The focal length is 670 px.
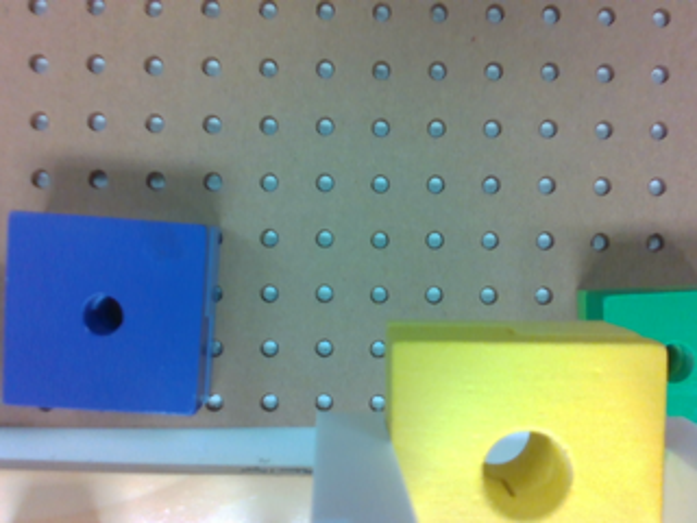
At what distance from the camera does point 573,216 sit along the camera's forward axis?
1.012 ft

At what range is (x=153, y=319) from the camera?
276 mm

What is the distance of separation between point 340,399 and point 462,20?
0.18 meters

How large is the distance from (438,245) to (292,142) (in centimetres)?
8.2

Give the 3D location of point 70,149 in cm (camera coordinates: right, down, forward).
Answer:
(-12.5, -5.0, 30.1)

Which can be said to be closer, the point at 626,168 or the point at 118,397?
the point at 118,397

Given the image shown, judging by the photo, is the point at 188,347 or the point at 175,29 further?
the point at 175,29

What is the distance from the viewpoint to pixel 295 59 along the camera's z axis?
0.988 ft

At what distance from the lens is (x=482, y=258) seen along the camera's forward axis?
1.011ft

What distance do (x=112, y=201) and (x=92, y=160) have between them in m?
0.02

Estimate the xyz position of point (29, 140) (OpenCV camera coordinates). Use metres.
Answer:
(-0.143, -0.053, 0.301)

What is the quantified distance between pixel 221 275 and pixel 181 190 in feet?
0.14

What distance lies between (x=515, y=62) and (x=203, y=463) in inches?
9.13

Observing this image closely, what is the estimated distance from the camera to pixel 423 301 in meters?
0.31

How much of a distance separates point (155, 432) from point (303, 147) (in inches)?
5.81

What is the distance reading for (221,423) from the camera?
12.19 inches

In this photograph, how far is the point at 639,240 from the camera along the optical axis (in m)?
0.31

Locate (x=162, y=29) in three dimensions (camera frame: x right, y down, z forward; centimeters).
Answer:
(-8.3, -10.3, 29.9)

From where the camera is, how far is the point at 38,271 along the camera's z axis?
10.77 inches

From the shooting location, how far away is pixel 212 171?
303 mm
